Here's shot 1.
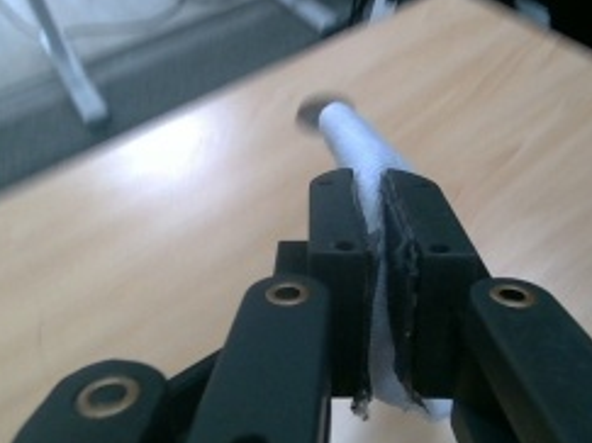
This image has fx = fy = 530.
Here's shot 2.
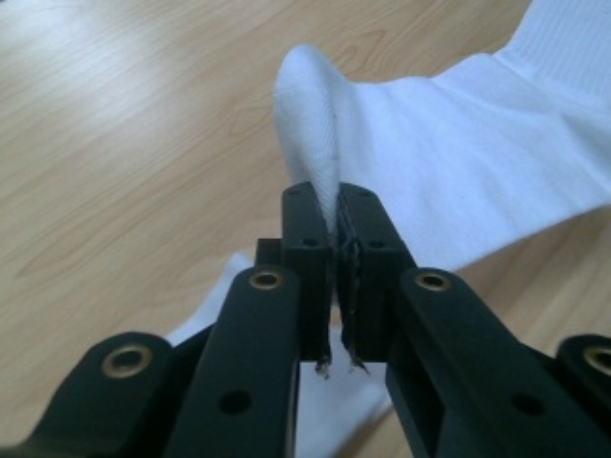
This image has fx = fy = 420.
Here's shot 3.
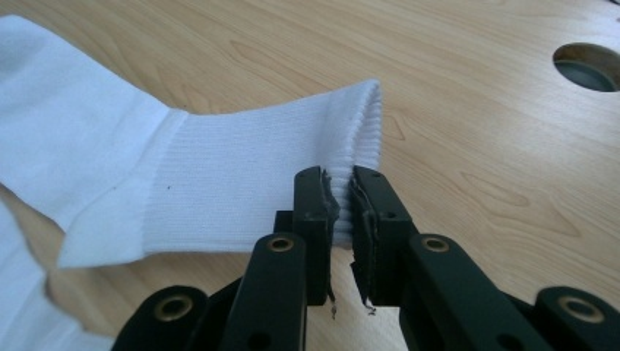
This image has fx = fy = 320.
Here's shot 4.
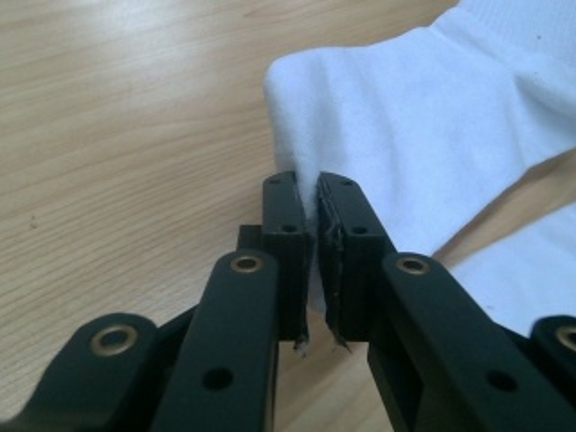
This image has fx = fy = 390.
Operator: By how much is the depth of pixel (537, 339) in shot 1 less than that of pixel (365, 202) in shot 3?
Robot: 2.2 centimetres.
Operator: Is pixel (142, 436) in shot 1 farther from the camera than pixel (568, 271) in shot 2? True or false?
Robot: False.
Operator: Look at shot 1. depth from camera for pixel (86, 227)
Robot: 42.2 centimetres.
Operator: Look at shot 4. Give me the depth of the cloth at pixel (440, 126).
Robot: 16.7 centimetres.
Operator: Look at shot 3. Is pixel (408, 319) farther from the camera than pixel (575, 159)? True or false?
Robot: False.
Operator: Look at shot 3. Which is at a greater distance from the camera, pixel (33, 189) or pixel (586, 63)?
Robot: Pixel (586, 63).
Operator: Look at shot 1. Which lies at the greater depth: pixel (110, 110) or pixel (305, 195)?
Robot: Pixel (110, 110).
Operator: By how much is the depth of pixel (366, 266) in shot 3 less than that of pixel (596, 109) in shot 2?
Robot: 9.8 centimetres.
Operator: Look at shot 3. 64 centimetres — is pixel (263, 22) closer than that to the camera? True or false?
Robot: True.
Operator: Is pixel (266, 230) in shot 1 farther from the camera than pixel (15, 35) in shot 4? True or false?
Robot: True.
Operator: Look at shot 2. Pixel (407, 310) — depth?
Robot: 7.1 centimetres.
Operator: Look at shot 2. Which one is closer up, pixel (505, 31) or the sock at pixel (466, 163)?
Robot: The sock at pixel (466, 163).
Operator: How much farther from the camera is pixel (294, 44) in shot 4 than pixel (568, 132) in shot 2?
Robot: 4.7 centimetres.
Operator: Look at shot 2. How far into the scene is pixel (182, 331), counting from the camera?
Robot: 17.5 centimetres.
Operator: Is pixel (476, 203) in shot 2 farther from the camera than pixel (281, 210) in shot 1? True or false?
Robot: False.
